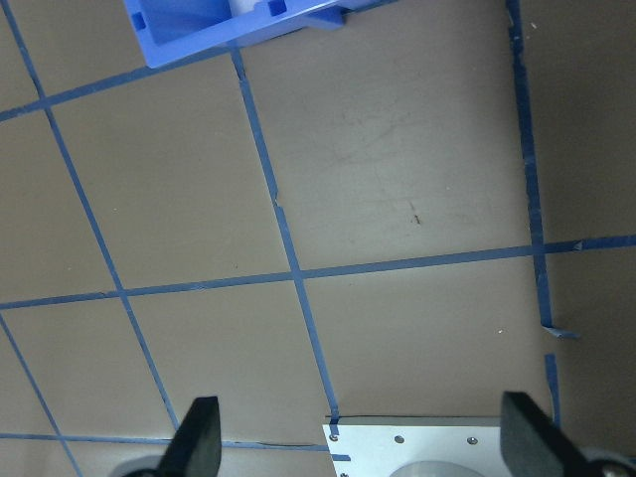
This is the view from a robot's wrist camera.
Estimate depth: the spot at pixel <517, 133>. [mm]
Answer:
390 mm.
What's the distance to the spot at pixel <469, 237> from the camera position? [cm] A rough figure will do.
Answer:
43 cm.
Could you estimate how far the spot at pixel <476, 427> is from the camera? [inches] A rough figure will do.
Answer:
19 in.
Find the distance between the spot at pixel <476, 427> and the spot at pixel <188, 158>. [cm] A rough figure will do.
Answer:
42 cm.
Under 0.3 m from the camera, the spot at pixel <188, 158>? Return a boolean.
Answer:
False
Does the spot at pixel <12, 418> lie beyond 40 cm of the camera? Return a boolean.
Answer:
True
